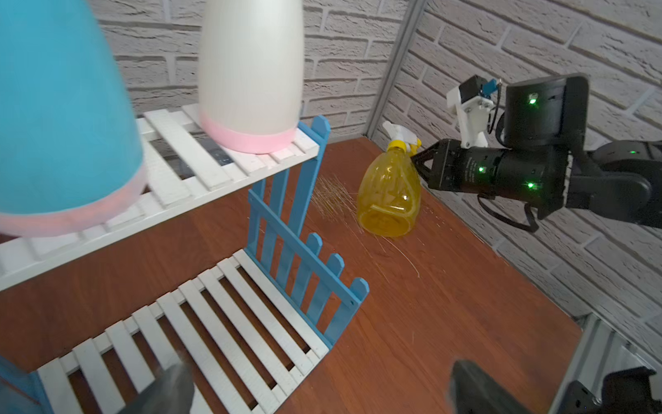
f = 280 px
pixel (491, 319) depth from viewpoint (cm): 54.8
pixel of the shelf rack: (234, 323)
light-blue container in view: yep
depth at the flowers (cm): not in frame
